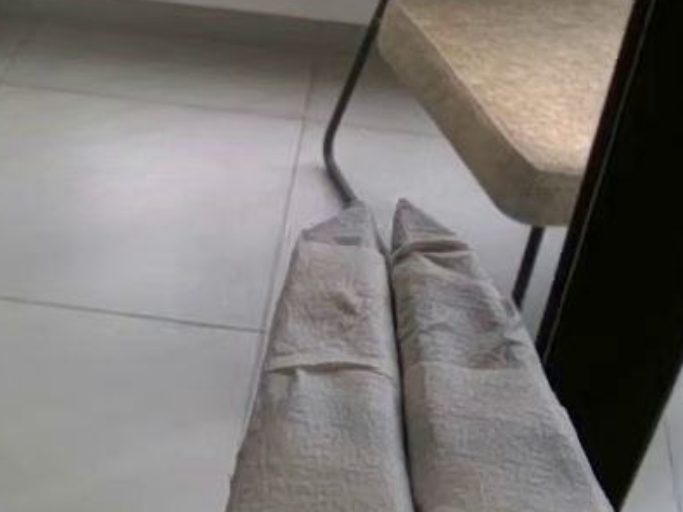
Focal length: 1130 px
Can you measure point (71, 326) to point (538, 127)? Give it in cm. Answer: Close to 74.7 centimetres.
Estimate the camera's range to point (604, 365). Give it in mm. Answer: Around 696 millimetres.
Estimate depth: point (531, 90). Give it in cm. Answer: Depth: 154.5 centimetres.
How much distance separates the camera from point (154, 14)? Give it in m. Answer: Its depth is about 2.327 metres.
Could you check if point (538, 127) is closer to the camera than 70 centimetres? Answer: Nope.
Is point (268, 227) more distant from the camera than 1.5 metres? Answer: Yep.
